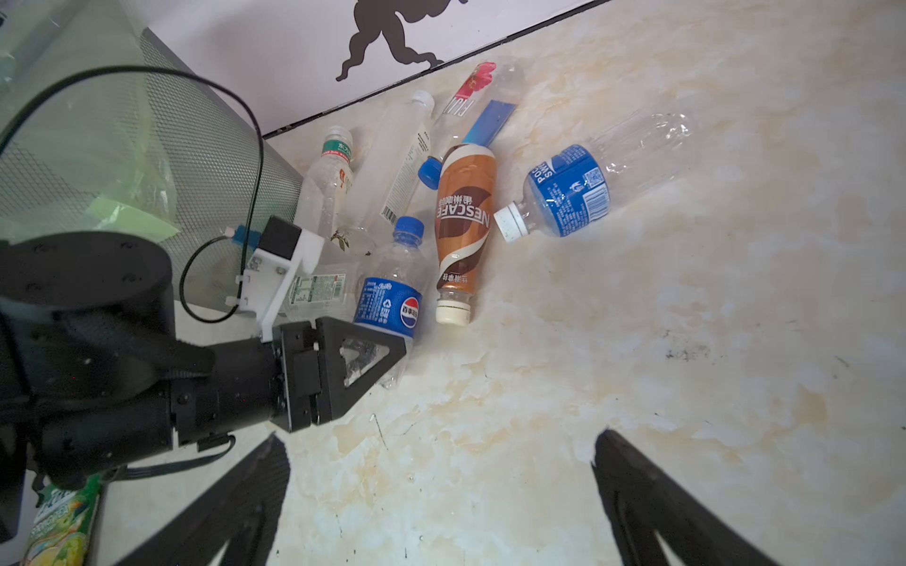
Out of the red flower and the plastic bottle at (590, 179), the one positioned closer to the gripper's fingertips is the plastic bottle.
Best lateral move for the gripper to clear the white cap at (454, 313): left.
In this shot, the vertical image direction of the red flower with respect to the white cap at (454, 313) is up.
